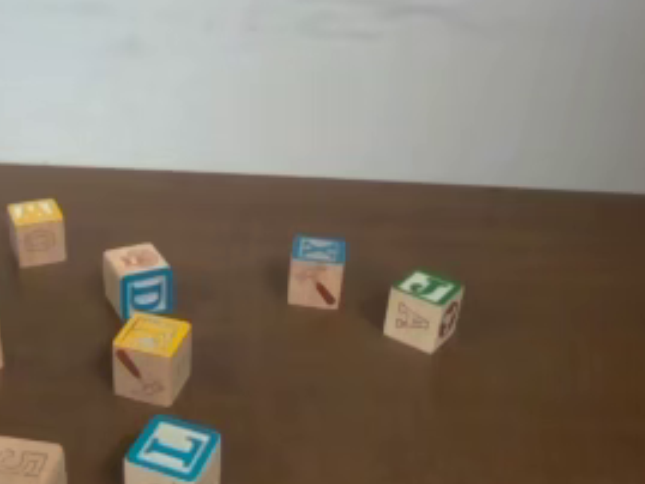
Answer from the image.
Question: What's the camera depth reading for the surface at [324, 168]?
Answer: 63 centimetres

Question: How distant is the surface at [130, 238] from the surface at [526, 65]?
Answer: 32 centimetres

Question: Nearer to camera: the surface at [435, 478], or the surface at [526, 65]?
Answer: The surface at [435, 478]

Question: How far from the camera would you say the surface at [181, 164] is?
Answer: 62 centimetres

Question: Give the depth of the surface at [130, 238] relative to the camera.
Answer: 51 centimetres

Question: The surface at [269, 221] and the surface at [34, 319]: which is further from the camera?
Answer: The surface at [269, 221]

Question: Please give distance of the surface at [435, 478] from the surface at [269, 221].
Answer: 26 centimetres

